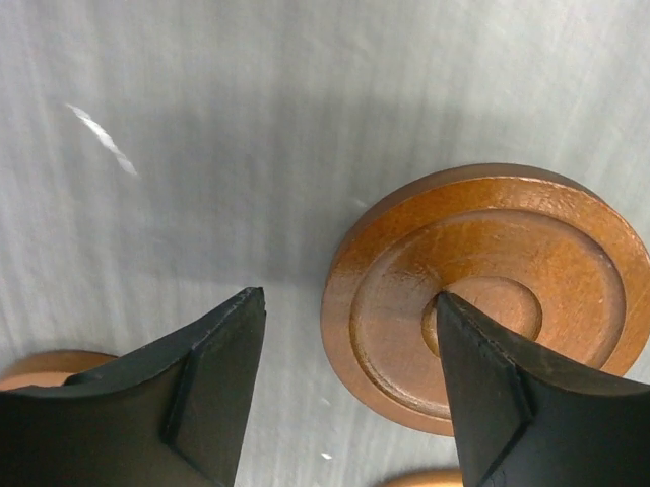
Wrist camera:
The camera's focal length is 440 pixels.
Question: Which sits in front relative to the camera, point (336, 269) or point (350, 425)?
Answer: Point (336, 269)

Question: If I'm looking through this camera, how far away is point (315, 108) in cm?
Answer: Approx. 12.7 cm

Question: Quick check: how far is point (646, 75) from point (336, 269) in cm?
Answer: Approx. 10.2 cm

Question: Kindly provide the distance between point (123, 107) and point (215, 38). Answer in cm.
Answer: Approx. 3.6 cm

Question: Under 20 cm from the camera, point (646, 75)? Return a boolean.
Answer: True

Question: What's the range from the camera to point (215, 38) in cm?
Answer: Approx. 12.1 cm

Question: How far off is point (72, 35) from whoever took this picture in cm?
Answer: Approx. 12.6 cm

